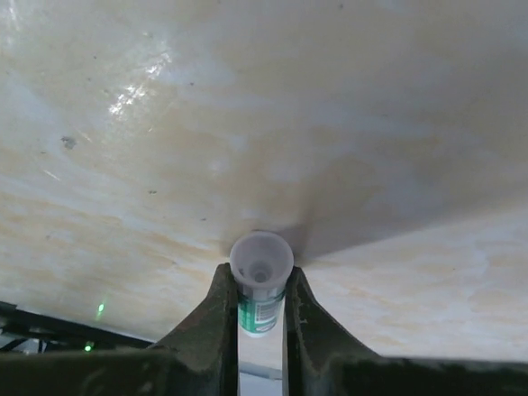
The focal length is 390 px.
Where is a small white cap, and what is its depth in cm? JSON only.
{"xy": [261, 259], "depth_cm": 12.4}
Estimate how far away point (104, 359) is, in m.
0.033
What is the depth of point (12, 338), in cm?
38.3
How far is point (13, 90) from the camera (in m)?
0.080
